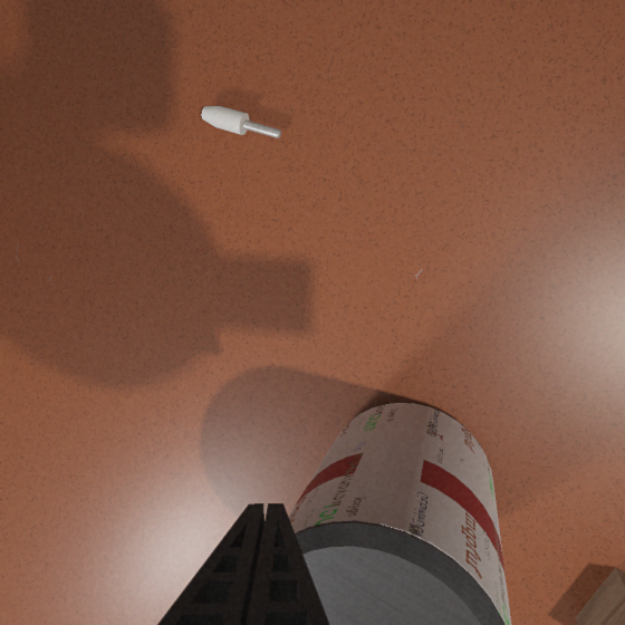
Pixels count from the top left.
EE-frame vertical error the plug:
0.126m up
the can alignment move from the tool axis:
0.036m right and 0.005m down
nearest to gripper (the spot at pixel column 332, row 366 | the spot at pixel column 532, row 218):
the spot at pixel column 332, row 366
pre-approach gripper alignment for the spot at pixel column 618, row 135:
0.129m right and 0.112m up
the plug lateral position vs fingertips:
0.020m left
